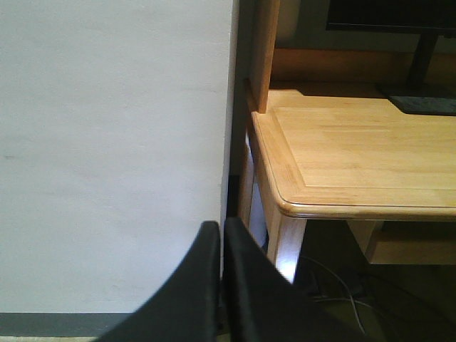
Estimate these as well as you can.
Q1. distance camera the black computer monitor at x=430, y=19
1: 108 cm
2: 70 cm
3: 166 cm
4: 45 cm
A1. 2

